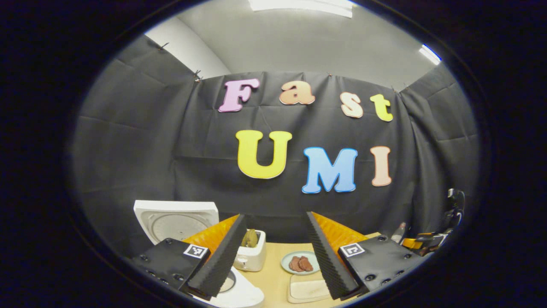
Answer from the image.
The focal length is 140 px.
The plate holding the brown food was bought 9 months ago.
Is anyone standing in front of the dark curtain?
No, there is nobody in front of the curtain.

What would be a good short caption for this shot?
Robot gripper facing a "Fast UMI" display

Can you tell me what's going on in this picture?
A fisheye view shows two gripper fingers reaching towards a table with a plate of brown food and some white items, in front of a black curtain with colourful letters spelling "Fast UMI".

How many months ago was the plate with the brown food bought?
9 months ago

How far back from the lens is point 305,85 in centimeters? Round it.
91 cm.

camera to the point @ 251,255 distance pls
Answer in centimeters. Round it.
41 cm.

